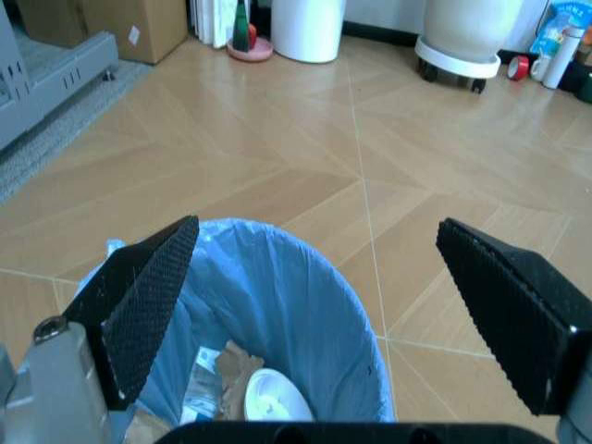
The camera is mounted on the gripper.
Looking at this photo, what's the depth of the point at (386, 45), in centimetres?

about 176.5 cm

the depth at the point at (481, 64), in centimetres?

about 135.4 cm

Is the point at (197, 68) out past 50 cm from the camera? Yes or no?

yes

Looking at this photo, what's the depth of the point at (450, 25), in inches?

about 52.1 in

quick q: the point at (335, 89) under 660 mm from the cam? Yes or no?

no

